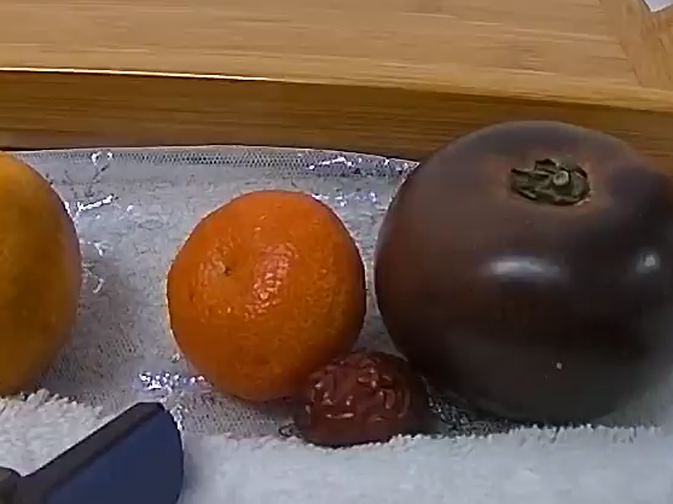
the small orange @ (270, 281) width, estimated - 0.038 meters
gripper opening for the red date @ (364, 395) - 0.016 meters
camera depth of the red date @ (364, 395) - 0.152 meters
the red date @ (364, 395) end-to-end length - 0.022 meters
